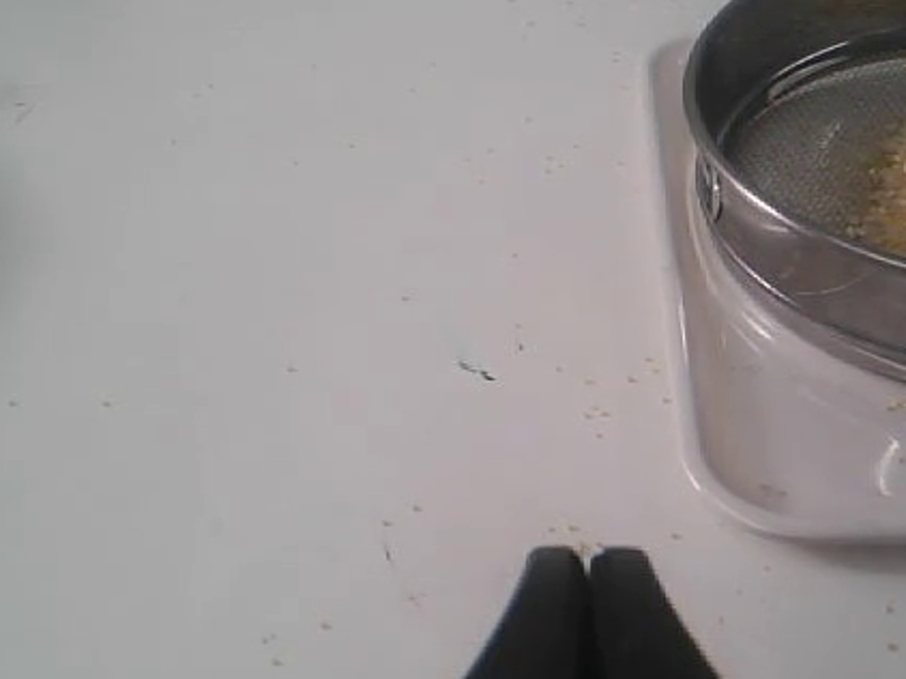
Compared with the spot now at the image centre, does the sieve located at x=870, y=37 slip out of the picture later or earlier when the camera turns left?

earlier

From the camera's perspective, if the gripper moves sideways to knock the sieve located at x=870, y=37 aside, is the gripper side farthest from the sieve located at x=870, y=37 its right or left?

left

